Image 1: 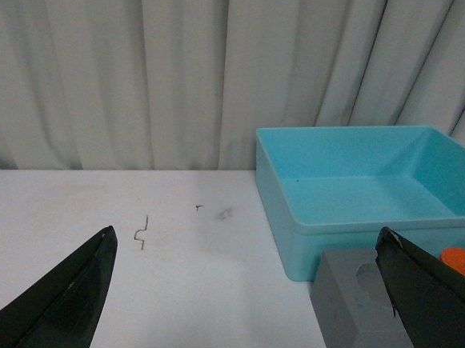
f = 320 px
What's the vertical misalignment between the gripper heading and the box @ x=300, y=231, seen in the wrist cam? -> Down: 16.6 cm
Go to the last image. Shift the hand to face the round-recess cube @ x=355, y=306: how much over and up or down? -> Right: 11.8 cm; down: 17.9 cm
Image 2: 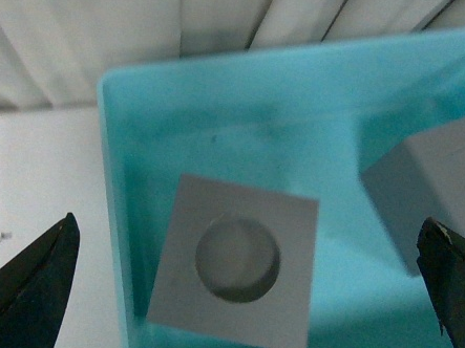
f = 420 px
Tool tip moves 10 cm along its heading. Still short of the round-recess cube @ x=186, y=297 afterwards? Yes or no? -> No
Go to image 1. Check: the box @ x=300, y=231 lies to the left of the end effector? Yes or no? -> No
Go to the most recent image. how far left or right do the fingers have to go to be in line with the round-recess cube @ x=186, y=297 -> Left: 1.7 cm
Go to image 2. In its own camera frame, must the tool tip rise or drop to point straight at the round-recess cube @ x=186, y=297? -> Down
